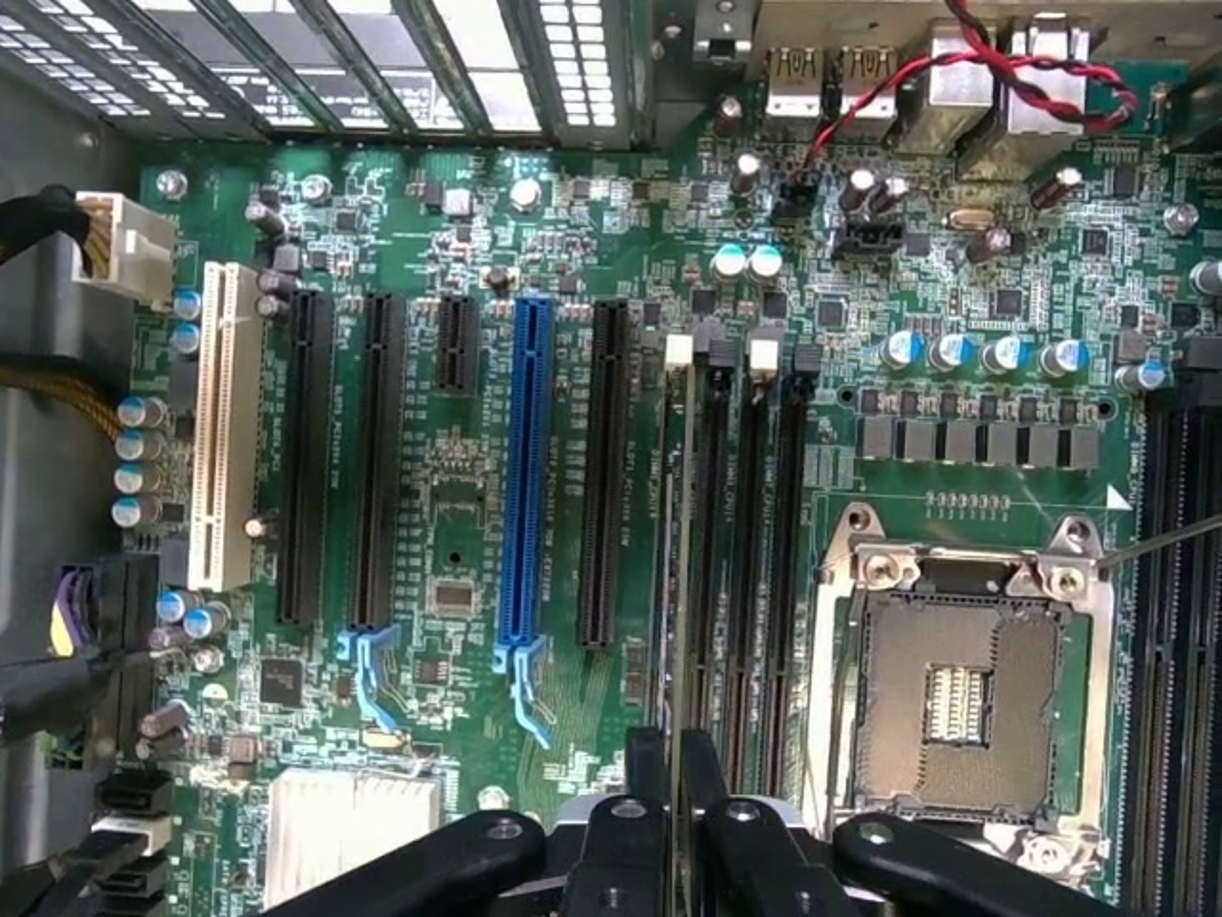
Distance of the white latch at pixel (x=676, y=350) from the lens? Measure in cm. 18.3
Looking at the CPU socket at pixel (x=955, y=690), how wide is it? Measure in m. 0.049
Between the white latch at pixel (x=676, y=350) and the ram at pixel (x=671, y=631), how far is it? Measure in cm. 7.4
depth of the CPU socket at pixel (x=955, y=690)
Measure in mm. 196
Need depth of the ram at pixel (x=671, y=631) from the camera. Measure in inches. 7.9
